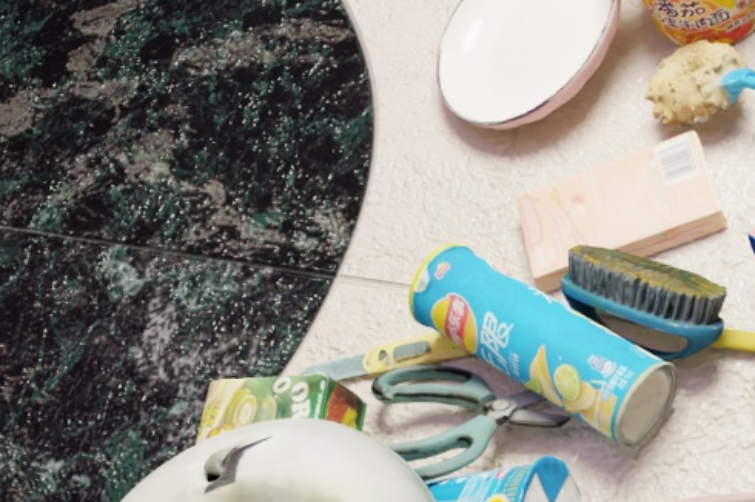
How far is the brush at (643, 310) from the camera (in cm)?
105.0
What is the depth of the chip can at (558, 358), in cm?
105.2
